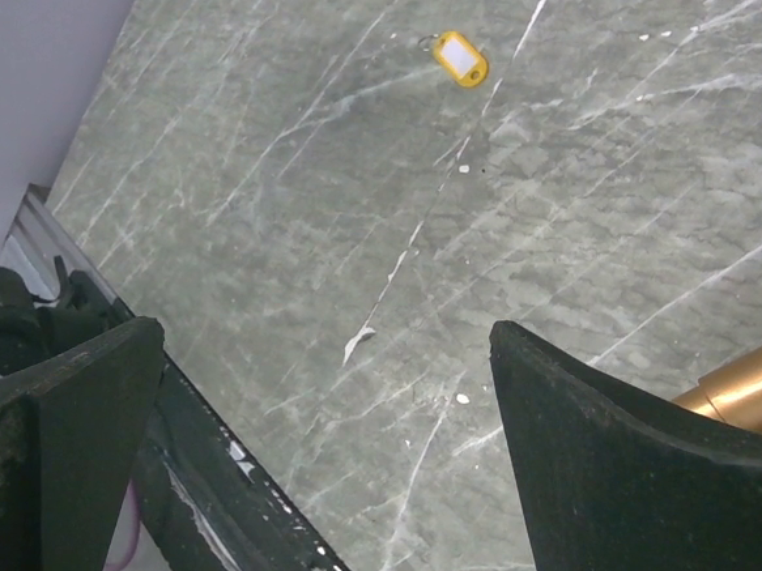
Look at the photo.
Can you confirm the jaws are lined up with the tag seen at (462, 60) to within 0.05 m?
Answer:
Nope.
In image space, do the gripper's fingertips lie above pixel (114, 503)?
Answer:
Yep.
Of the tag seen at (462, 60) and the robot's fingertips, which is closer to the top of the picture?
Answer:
The tag seen at (462, 60).
